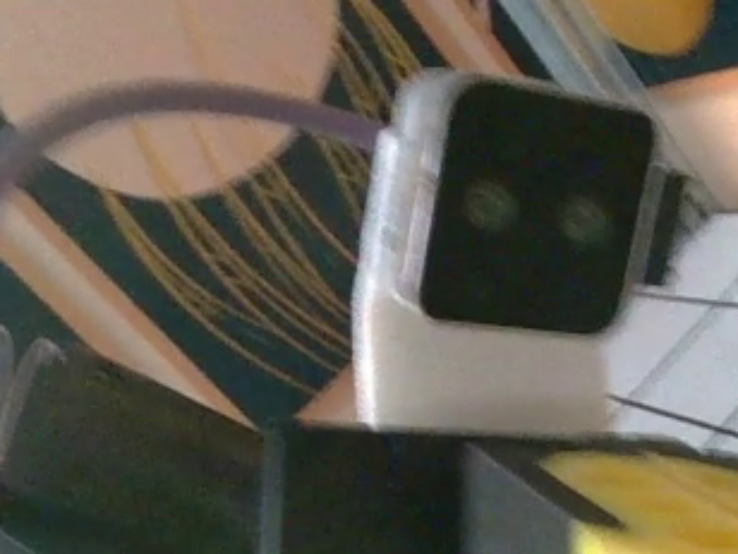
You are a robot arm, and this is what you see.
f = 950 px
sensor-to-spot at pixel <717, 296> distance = 67 cm
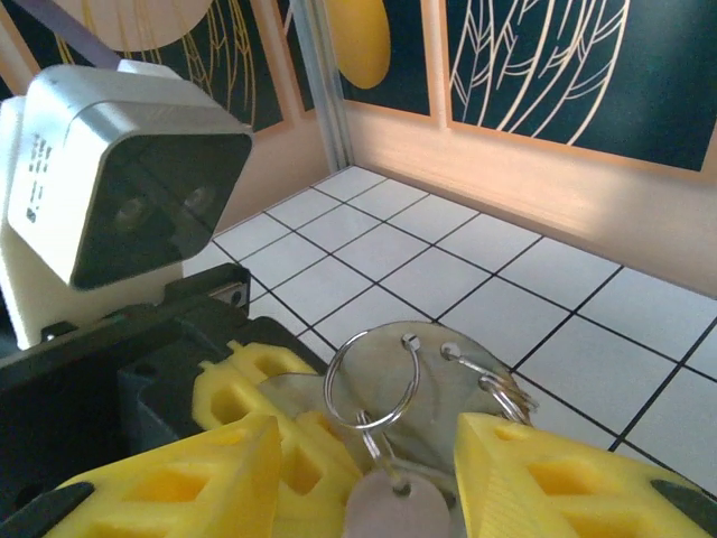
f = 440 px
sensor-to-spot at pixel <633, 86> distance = 42 cm
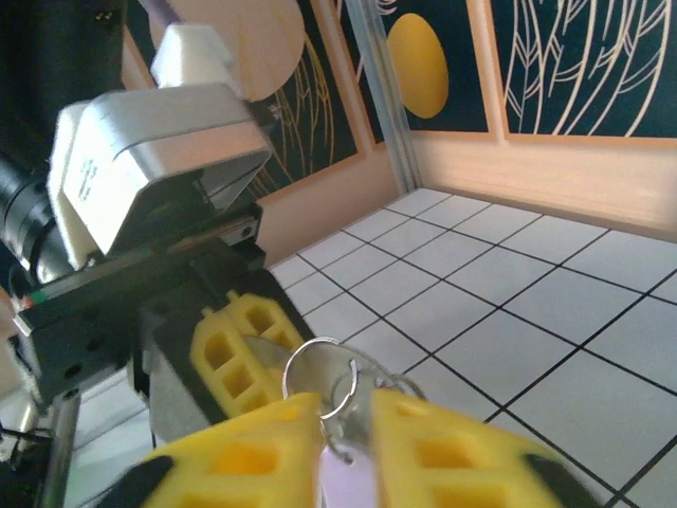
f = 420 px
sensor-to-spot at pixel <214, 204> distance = 13 cm
